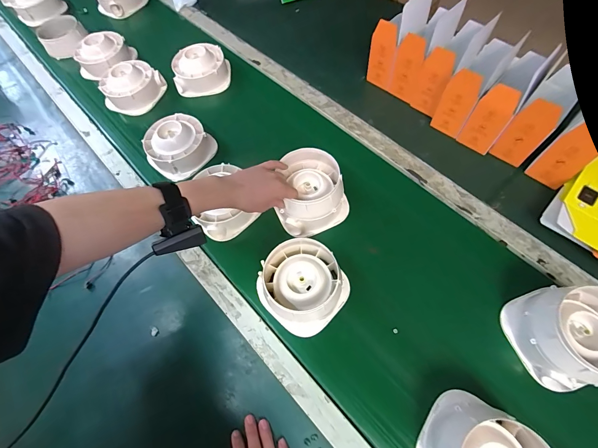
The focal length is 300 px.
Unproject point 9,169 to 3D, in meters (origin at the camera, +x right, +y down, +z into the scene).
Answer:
(-0.645, -0.122, 0.672)

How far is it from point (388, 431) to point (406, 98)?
0.635 metres

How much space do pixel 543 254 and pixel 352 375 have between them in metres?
0.388

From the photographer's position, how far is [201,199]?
0.412 m

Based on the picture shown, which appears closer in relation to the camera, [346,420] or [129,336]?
[346,420]

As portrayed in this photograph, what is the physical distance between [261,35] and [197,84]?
0.268 meters

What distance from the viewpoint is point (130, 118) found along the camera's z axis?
29.28 inches

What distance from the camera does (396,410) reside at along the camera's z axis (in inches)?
17.07

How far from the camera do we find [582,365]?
0.380 meters

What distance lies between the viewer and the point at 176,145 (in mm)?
627

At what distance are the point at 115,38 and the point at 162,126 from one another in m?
0.374

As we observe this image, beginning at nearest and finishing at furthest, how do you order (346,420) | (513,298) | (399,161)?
(346,420) → (513,298) → (399,161)

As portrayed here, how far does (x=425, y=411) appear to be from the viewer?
1.437 feet

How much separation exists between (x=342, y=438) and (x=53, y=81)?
105.6cm

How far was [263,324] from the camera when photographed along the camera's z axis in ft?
1.645

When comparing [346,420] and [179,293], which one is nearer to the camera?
[346,420]

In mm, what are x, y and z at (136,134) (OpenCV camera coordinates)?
(-389, -215, 721)

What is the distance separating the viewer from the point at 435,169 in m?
0.610

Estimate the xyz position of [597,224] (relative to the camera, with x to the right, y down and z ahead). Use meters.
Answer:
(0.479, 0.001, 0.484)

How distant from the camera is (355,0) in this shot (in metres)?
0.863

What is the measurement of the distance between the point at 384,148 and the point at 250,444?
576mm

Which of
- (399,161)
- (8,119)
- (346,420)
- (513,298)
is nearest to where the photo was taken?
(346,420)

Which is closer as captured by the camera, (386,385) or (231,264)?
(386,385)
